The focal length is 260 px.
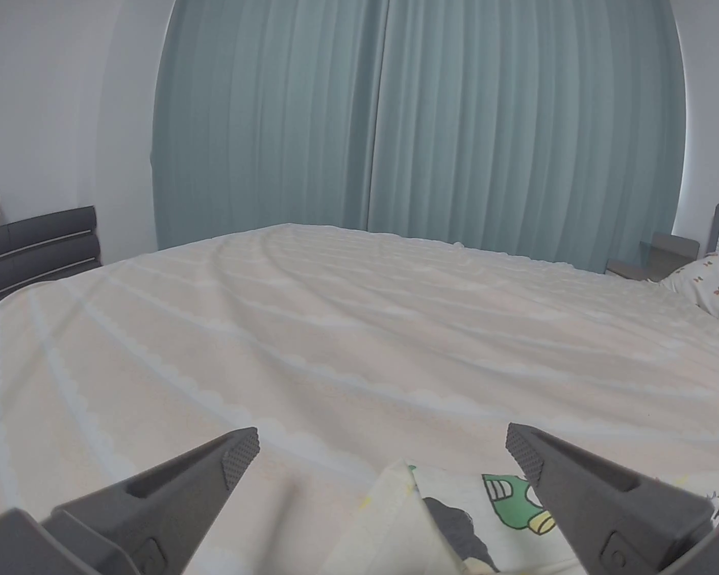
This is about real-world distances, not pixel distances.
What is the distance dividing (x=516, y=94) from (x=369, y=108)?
2.305 ft

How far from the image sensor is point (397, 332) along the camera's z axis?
0.279m

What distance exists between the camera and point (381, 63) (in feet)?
3.467

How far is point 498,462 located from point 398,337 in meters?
0.157

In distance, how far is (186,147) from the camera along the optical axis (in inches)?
57.70

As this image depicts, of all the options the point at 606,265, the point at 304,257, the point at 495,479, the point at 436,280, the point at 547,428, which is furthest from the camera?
the point at 606,265

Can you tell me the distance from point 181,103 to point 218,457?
2172mm

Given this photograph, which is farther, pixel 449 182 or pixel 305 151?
pixel 305 151

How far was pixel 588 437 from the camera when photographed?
5.20 inches

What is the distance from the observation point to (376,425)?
15.8cm

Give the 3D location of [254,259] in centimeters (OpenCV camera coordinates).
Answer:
(-21.7, -5.9, 53.4)

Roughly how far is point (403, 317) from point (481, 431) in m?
0.179

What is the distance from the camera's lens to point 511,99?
3.164 ft

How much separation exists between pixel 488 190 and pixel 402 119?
1.731 feet

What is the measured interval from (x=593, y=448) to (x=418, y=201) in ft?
4.021

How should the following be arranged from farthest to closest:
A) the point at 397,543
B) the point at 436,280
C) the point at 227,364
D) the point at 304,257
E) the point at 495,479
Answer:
1. the point at 304,257
2. the point at 436,280
3. the point at 227,364
4. the point at 495,479
5. the point at 397,543

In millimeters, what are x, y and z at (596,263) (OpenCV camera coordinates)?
(1256, -144, 1089)

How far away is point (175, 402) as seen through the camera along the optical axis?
159 mm

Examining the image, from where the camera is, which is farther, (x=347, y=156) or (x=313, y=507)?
(x=347, y=156)

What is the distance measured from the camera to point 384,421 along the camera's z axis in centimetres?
16.2

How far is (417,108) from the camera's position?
109.5 centimetres

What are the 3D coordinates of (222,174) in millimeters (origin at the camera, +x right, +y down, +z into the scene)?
(-830, -681, 1450)
